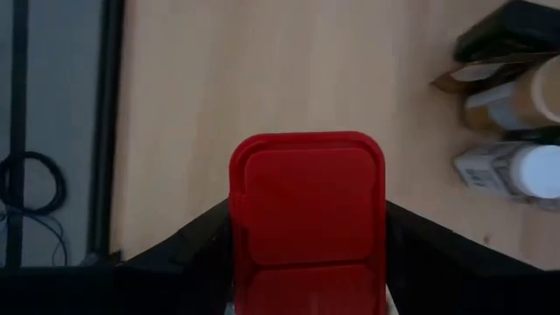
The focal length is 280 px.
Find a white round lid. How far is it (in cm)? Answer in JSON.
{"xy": [535, 163], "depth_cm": 23.5}
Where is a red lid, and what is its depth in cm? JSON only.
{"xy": [308, 176], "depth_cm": 8.2}
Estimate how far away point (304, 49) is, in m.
0.35
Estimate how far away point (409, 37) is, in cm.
33.9
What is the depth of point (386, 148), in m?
0.34
